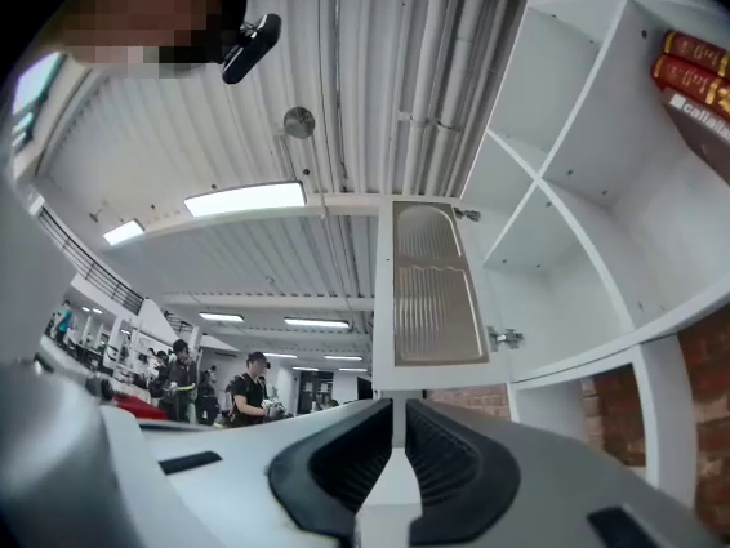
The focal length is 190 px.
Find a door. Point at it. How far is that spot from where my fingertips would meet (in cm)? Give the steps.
Where the fingertips would meet: at (383, 395), depth ≈ 10.7 cm
Door: at (435, 304), depth ≈ 45.6 cm
Forward = object depth - fingertip depth = 45.6 - 10.7 = 34.9 cm
Right of the fingertips ≈ 10.2 cm
Down from the fingertips ≈ -5.0 cm
Distance = sqrt(forward^2 + right^2 + down^2) = sqrt(34.9^2 + 10.2^2 + (-5.0)^2) = 36.7 cm
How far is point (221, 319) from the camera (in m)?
3.250
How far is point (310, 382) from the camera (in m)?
4.590
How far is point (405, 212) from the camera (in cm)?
61.8
